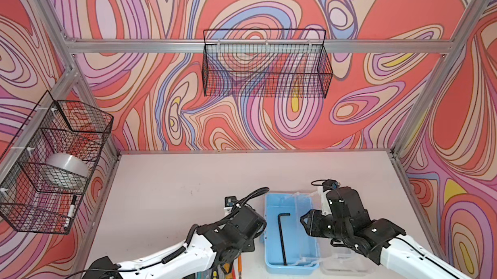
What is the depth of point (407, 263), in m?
0.517
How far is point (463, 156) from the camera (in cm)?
89.9
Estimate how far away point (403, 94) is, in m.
1.090
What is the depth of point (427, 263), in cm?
50.2
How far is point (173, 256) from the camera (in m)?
0.508
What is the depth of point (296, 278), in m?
0.895
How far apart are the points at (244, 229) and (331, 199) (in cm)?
20.0
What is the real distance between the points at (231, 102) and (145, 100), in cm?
32.0
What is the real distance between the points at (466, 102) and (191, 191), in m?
0.930
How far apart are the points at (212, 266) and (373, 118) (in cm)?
92.7
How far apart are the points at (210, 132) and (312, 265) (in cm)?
66.3
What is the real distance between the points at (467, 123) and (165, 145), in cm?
106.7
